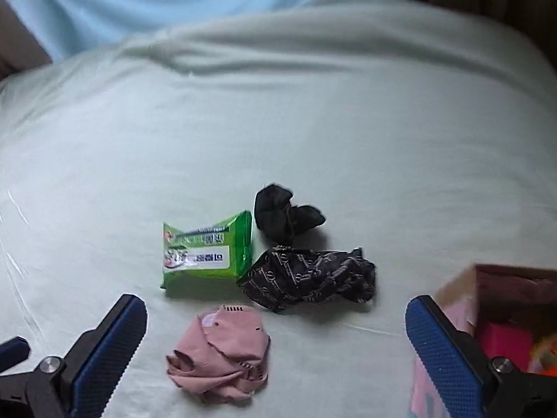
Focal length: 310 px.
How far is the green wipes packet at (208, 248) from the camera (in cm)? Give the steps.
True size ≈ 9.6 cm
Opposite edges: (163, 254), (252, 244)
Size in the image = sqrt((252 - 163)^2 + (254 - 244)^2) = 90 px
Depth = focal length * true size / size in the image = 310 * 9.6 / 90 = 33.1 cm
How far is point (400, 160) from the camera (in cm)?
34.6
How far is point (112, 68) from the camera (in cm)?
55.1
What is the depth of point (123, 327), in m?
0.088
